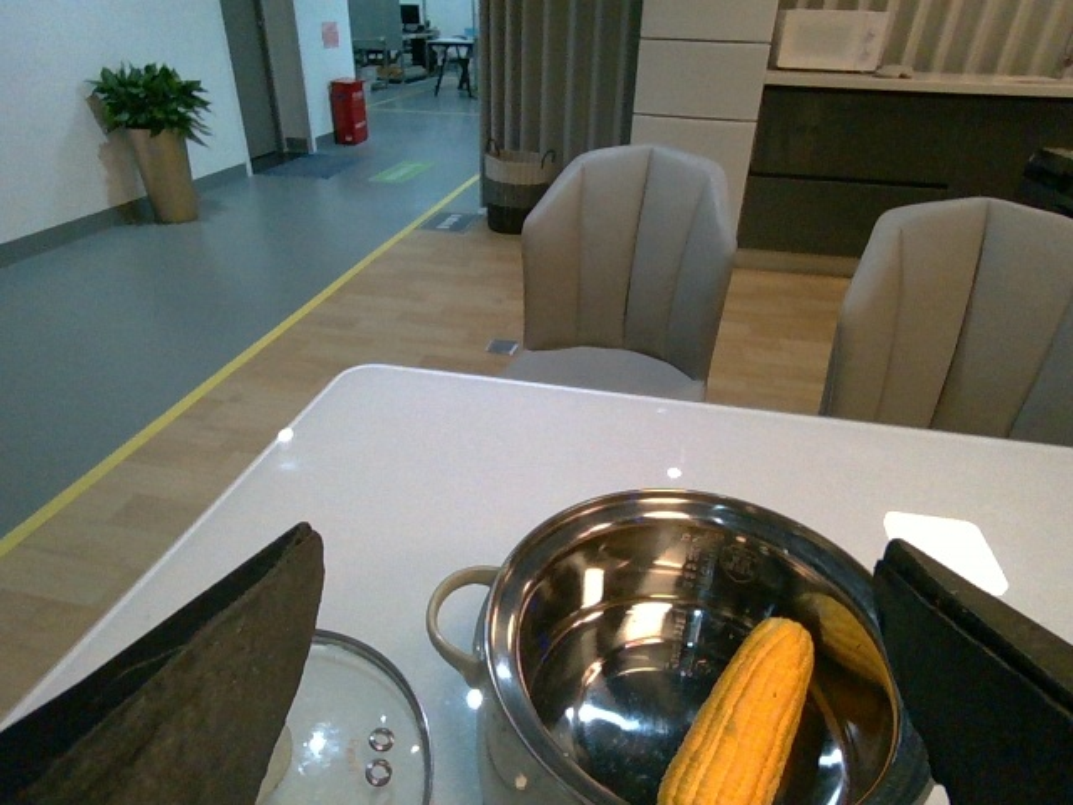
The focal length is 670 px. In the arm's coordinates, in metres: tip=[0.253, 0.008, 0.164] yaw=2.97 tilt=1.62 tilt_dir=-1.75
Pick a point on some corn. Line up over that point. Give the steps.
Corn: at (741, 713)
Spot straight below the gripper: below the picture
Gap right in the picture ≈ 0.100 m
Gap up in the picture ≈ 0.147 m
Picture right, in the arm's axes = (cos(yaw), sin(yaw)) = (cos(2.97), sin(2.97)) = (-0.985, 0.171)
Picture up, in the arm's axes = (-sin(yaw), cos(yaw)) = (-0.171, -0.985)
Move = gap right · picture right + gap up · picture up = 0.100 · (-0.985, 0.171) + 0.147 · (-0.171, -0.985) = (-0.124, -0.128) m
New position = tip + move = (0.253, 0.008) + (-0.124, -0.128) = (0.129, -0.120) m
Distance to move = √((-0.124)² + (-0.128)²) = 0.178 m
Lined up already (within 0.02 m)? 0.178 ≥ 0.02, so no
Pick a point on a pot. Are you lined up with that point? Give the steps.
Pot: at (554, 579)
Spot straight below the gripper: below the picture
Gap right in the picture ≈ 0.008 m
Gap up in the picture ≈ 0.244 m
Picture right, in the arm's axes = (cos(yaw), sin(yaw)) = (cos(2.97), sin(2.97)) = (-0.985, 0.171)
Picture up, in the arm's axes = (-sin(yaw), cos(yaw)) = (-0.171, -0.985)
Move = gap right · picture right + gap up · picture up = 0.008 · (-0.985, 0.171) + 0.244 · (-0.171, -0.985) = (-0.050, -0.239) m
New position = tip + move = (0.253, 0.008) + (-0.050, -0.239) = (0.203, -0.231) m
Distance to move = √((-0.050)² + (-0.239)²) = 0.244 m
Lined up (within 0.02 m)? 0.244 ≥ 0.02, so no
